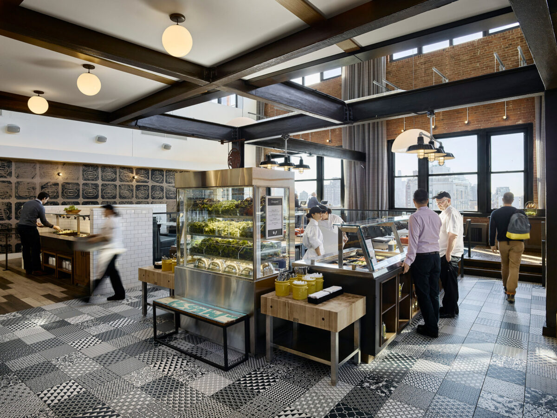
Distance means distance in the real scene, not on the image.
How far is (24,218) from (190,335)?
5.37 meters

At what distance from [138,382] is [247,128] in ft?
15.8

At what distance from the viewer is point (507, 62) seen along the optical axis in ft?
28.8

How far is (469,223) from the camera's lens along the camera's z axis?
7.89 meters

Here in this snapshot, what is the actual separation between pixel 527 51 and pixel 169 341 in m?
10.5

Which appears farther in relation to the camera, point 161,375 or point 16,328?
point 16,328

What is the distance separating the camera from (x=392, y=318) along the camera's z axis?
12.5ft

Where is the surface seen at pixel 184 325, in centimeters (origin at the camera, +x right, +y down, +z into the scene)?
(-115, 144, 414)

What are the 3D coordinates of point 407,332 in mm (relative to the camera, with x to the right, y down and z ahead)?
(1572, 1499, 4086)

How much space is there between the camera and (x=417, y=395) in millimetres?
2754

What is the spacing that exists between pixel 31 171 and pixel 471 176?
1205 centimetres

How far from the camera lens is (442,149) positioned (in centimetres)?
552

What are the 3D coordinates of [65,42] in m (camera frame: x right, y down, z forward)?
(-1.71, -1.33, 2.70)

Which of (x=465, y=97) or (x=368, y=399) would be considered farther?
(x=465, y=97)

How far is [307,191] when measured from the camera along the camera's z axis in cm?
1349

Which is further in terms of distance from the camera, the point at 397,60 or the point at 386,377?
the point at 397,60

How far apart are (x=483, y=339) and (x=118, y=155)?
32.9 ft

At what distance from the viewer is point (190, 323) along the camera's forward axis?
13.4 feet

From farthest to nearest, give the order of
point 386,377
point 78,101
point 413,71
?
point 413,71
point 78,101
point 386,377

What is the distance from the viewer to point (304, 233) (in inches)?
185

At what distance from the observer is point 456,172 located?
9766 millimetres

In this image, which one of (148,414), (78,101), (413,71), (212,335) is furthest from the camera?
(413,71)

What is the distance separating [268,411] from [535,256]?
761 cm
